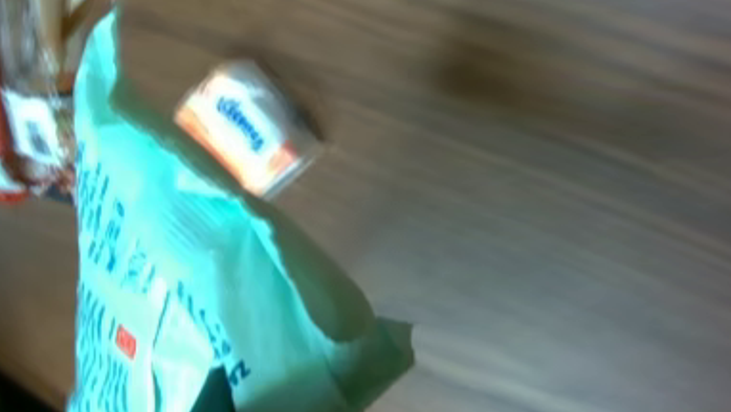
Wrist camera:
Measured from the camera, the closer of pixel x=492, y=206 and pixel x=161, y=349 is pixel x=161, y=349.
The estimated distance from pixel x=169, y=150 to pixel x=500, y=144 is 15.3 centimetres.
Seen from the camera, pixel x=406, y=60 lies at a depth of 23.3 centimetres.
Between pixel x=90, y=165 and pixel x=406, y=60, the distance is 14.8 centimetres.
